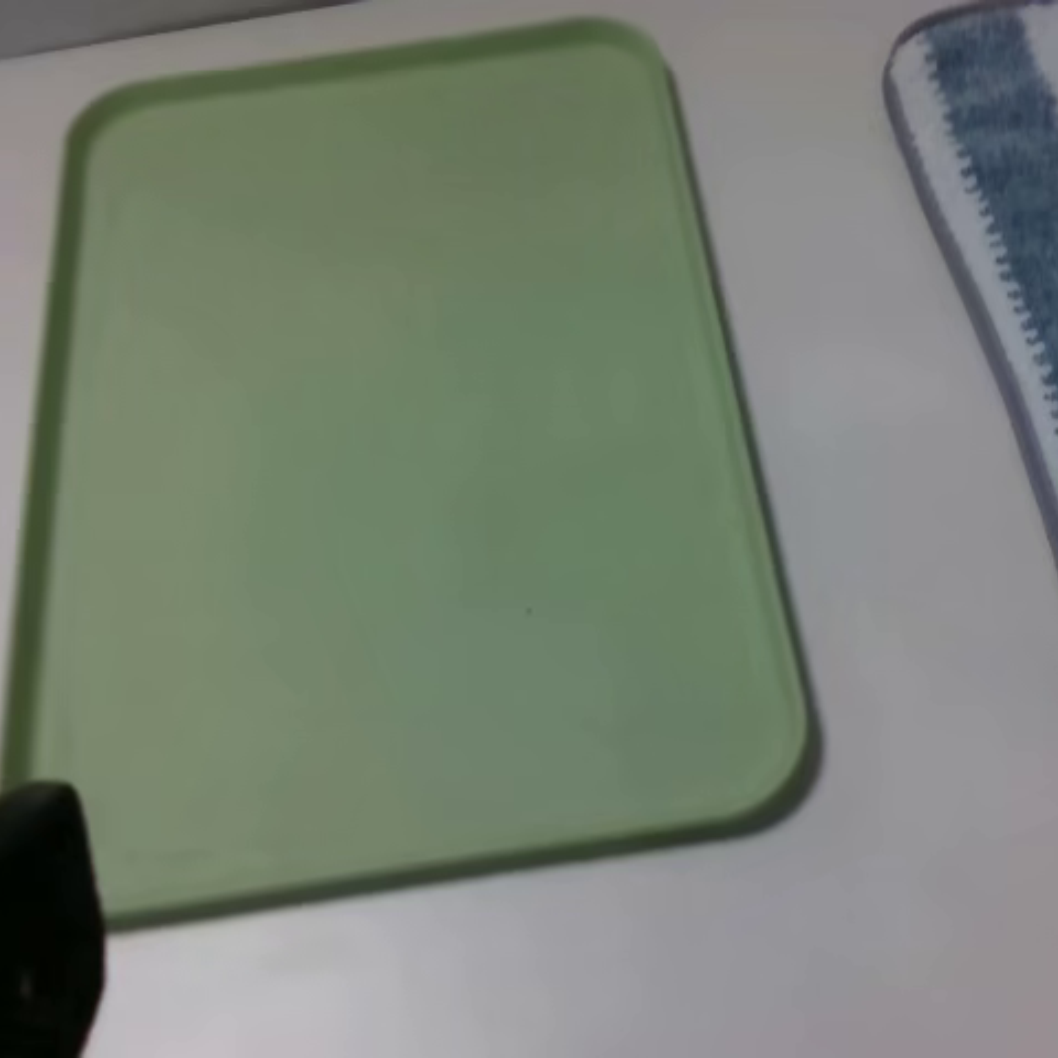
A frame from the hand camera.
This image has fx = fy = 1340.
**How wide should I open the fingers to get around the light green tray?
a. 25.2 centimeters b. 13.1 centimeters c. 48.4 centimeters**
a

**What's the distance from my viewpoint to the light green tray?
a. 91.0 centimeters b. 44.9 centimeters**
b

